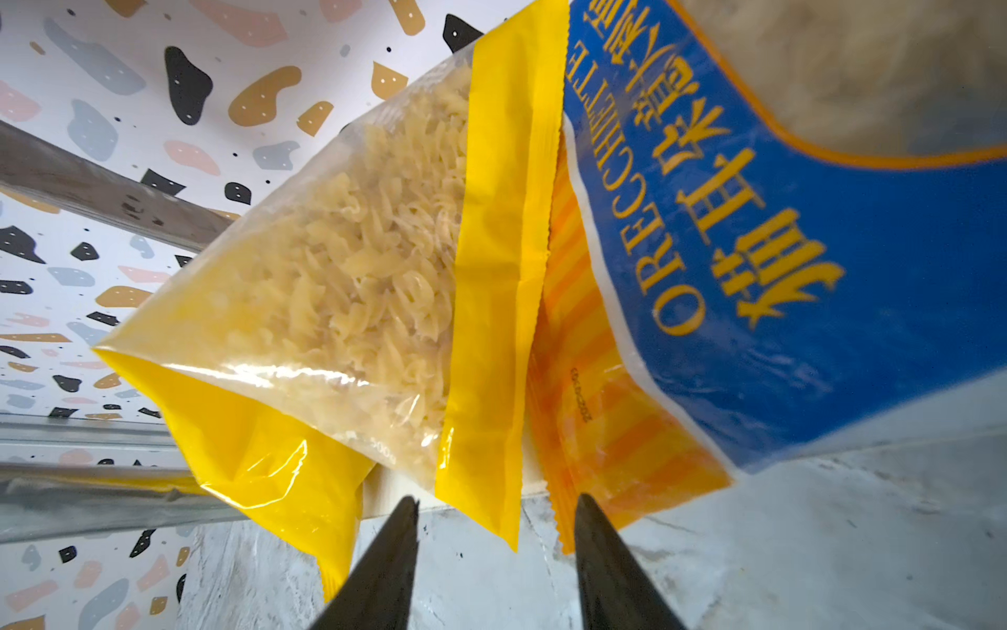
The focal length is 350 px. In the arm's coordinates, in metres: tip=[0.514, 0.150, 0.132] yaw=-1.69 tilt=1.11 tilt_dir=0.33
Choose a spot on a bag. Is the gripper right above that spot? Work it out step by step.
Bag: at (767, 296)
Going straight down, the gripper lands at: (567, 512)
Offset right in the picture ≈ 0.071 m
Offset up in the picture ≈ 0.035 m
Picture right, in the arm's axes = (cos(yaw), sin(yaw)) = (cos(-1.69), sin(-1.69)) = (-0.119, -0.993)
Picture up, in the arm's axes = (-sin(yaw), cos(yaw)) = (0.993, -0.119)
Move = offset right × picture right + offset up × picture up = 0.071 × (-0.119, -0.993) + 0.035 × (0.993, -0.119) = (0.026, -0.075) m
New position = tip + move = (0.514, 0.150) + (0.026, -0.075) = (0.540, 0.075) m
Length of the move = √(0.026² + (-0.075)²) = 0.079 m
Lined up (within 0.02 m)? 0.079 ≥ 0.02, so no
